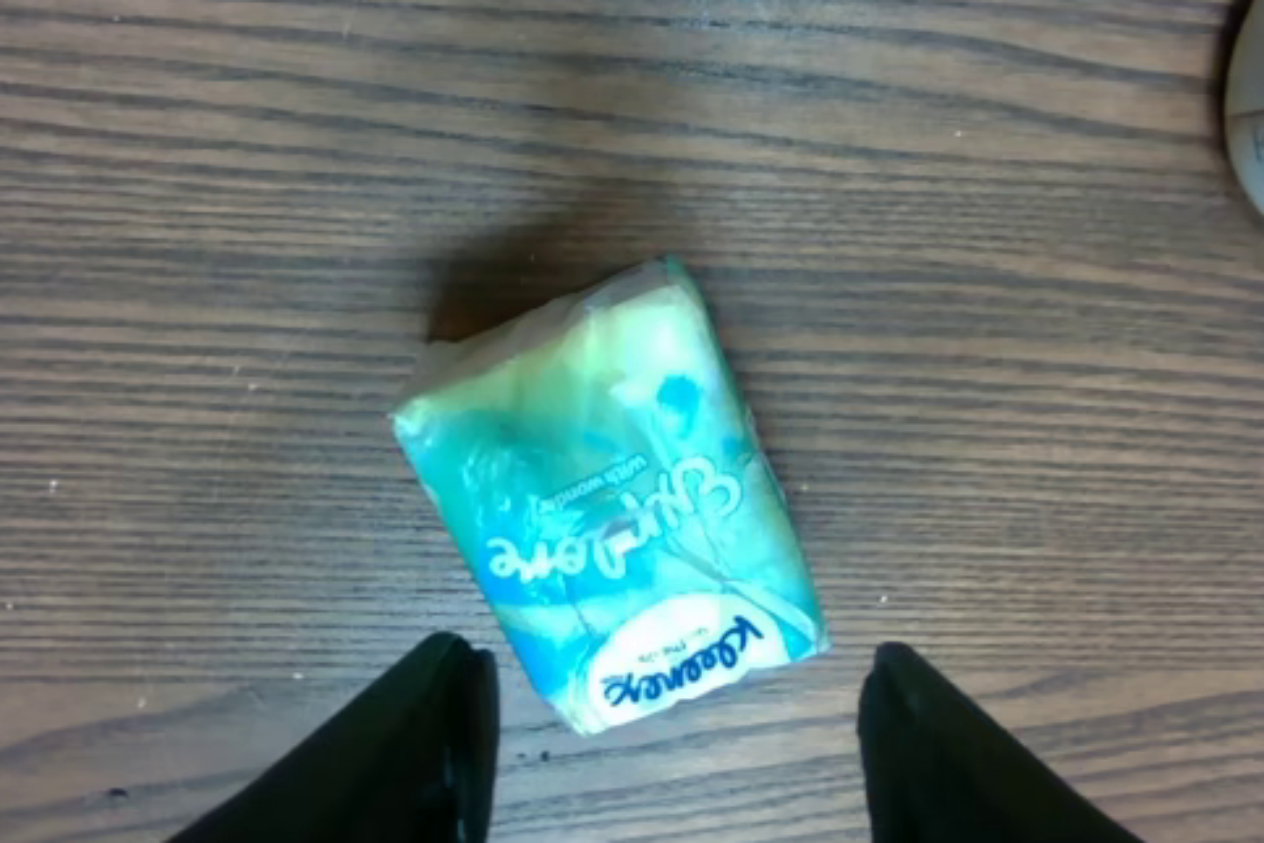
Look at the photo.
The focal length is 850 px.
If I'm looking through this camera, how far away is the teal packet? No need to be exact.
12 centimeters

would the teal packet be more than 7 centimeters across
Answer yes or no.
no

